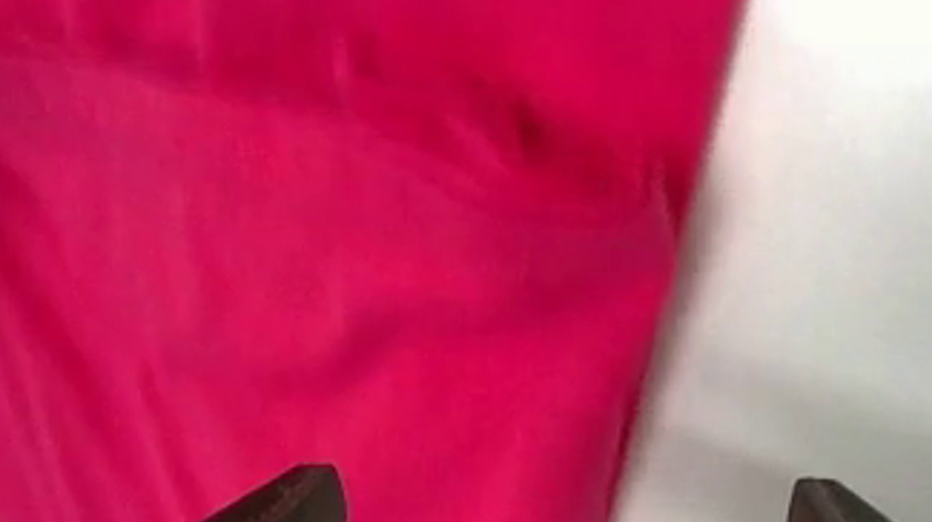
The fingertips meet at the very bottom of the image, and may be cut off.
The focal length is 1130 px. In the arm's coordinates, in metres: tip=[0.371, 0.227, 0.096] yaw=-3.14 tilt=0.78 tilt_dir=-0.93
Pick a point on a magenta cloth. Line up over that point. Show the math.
Magenta cloth: pixel (336, 70)
Where the gripper would land: (788, 365)
Offset right in the image ~ -0.104 m
Offset up in the image ~ 0.052 m
Image right, in the arm's axes = (cos(yaw), sin(yaw)) = (cos(-3.14), sin(-3.14)) = (-1.000, -0.002)
Image up, in the arm's axes = (-sin(yaw), cos(yaw)) = (0.002, -1.000)
Move = offset right * image right + offset up * image up = -0.104 * (-1.000, -0.002) + 0.052 * (0.002, -1.000) = (0.104, -0.052) m
New position = tip + move = (0.371, 0.227) + (0.104, -0.052) = (0.475, 0.175) m
Length of the move = sqrt(0.104**2 + (-0.052)**2) = 0.116 m
Lined up before the move (within 0.02 m)? 0.116 >= 0.02, so no
